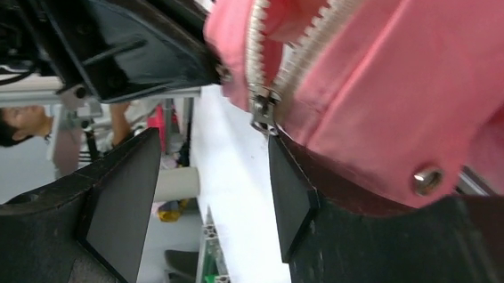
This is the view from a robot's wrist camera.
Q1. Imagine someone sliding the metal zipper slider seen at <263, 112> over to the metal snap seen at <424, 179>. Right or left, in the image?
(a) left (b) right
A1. b

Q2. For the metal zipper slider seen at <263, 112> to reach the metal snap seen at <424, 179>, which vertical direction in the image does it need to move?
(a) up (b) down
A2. b

